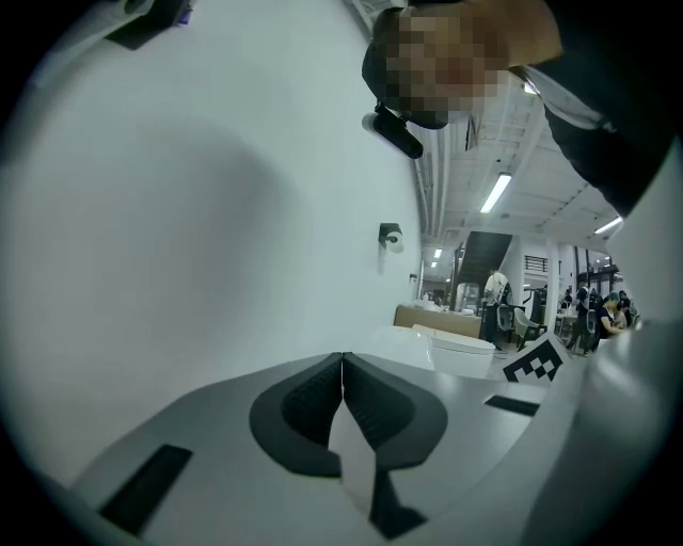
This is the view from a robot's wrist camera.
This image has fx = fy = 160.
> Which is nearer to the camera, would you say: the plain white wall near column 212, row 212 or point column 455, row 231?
plain white wall near column 212, row 212
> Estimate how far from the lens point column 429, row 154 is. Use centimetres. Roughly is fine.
164
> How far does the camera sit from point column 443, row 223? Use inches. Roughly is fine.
140
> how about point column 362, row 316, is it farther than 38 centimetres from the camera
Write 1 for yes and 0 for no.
1
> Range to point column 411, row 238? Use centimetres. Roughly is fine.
205
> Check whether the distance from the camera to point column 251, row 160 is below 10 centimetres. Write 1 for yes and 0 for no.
0
